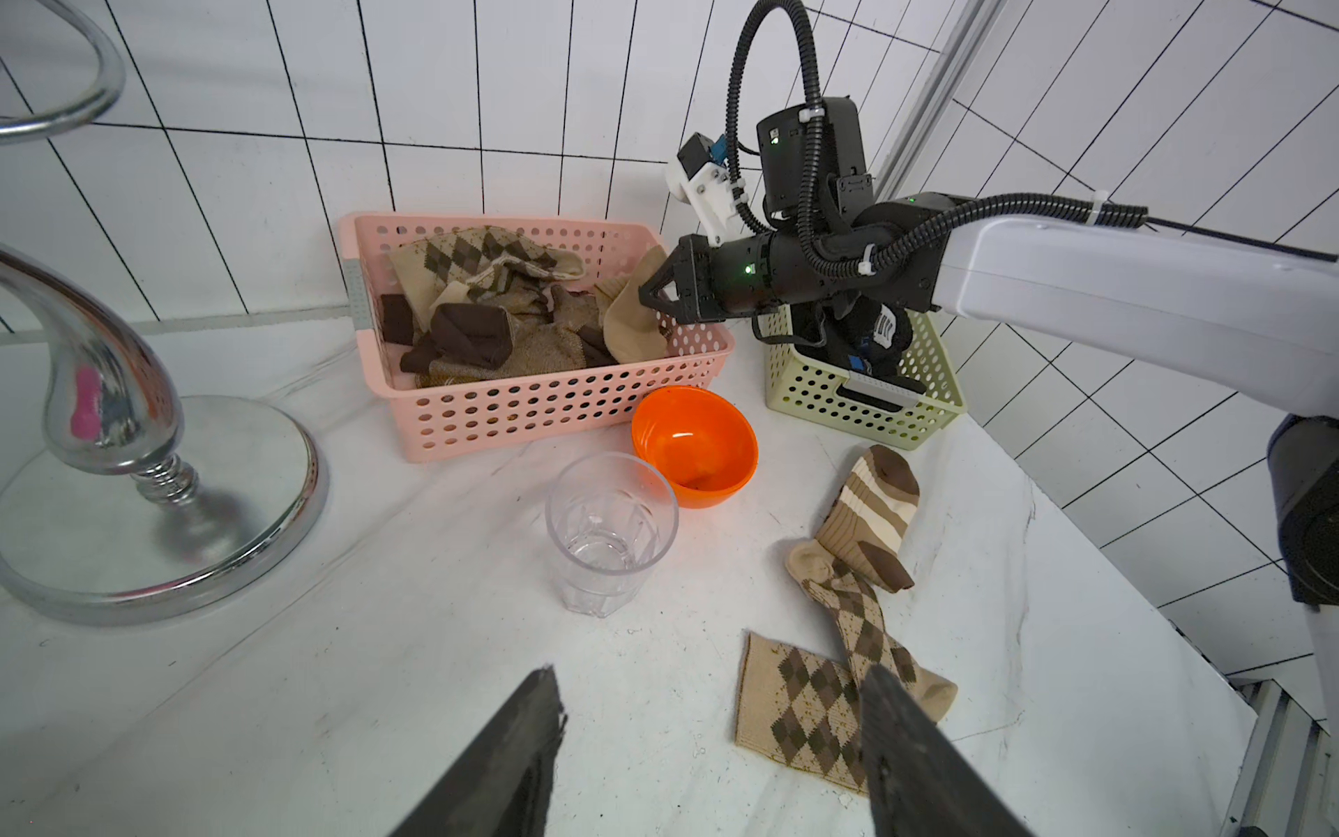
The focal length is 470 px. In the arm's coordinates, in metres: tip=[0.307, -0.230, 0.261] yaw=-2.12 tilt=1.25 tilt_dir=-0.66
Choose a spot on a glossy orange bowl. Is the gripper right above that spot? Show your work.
Glossy orange bowl: pixel (696, 448)
Spot straight below the gripper: (560, 821)
Offset right in the image ≈ 0.076 m
Offset up in the image ≈ 0.255 m
Image right, in the arm's axes = (cos(yaw), sin(yaw)) = (cos(-2.12), sin(-2.12)) = (-0.522, -0.853)
Image up, in the arm's axes = (-sin(yaw), cos(yaw)) = (0.853, -0.522)
Move = offset right × image right + offset up × image up = 0.076 × (-0.522, -0.853) + 0.255 × (0.853, -0.522) = (0.178, -0.198) m
New position = tip + move = (0.307, -0.230) + (0.178, -0.198) = (0.485, -0.428) m
Distance to move = √(0.178² + (-0.198)²) = 0.266 m
Lined up (within 0.02 m)? 0.266 ≥ 0.02, so no
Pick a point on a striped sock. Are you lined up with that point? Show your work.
Striped sock: pixel (872, 515)
Spot straight below the gripper: (560, 821)
Offset right in the image ≈ 0.260 m
Offset up in the image ≈ 0.227 m
Image right, in the arm's axes = (cos(yaw), sin(yaw)) = (cos(-2.12), sin(-2.12)) = (-0.522, -0.853)
Image up, in the arm's axes = (-sin(yaw), cos(yaw)) = (0.853, -0.522)
Move = offset right × image right + offset up × image up = 0.260 × (-0.522, -0.853) + 0.227 × (0.853, -0.522) = (0.058, -0.340) m
New position = tip + move = (0.307, -0.230) + (0.058, -0.340) = (0.365, -0.570) m
Distance to move = √(0.058² + (-0.340)²) = 0.345 m
Lined up (within 0.02 m)? 0.345 ≥ 0.02, so no
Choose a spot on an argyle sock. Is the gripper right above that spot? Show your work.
Argyle sock: pixel (790, 710)
Spot straight below the gripper: (560, 821)
Offset right in the image ≈ 0.152 m
Offset up in the image ≈ 0.062 m
Image right, in the arm's axes = (cos(yaw), sin(yaw)) = (cos(-2.12), sin(-2.12)) = (-0.522, -0.853)
Image up, in the arm's axes = (-sin(yaw), cos(yaw)) = (0.853, -0.522)
Move = offset right × image right + offset up × image up = 0.152 × (-0.522, -0.853) + 0.062 × (0.853, -0.522) = (-0.026, -0.162) m
New position = tip + move = (0.307, -0.230) + (-0.026, -0.162) = (0.281, -0.392) m
Distance to move = √((-0.026)² + (-0.162)²) = 0.164 m
Lined up (within 0.02 m)? 0.164 ≥ 0.02, so no
